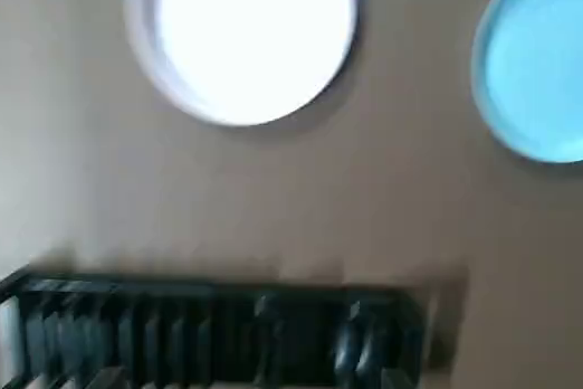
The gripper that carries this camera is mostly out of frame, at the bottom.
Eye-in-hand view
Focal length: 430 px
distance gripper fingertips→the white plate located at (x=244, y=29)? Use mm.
317 mm
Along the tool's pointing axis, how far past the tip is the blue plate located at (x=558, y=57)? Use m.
0.256 m
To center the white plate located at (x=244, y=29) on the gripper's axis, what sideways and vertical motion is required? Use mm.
left 25 mm, up 196 mm
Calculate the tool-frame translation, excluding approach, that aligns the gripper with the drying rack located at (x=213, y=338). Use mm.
left 59 mm, down 94 mm
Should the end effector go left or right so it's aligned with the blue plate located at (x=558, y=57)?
right
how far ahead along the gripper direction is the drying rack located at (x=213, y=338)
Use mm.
268 mm
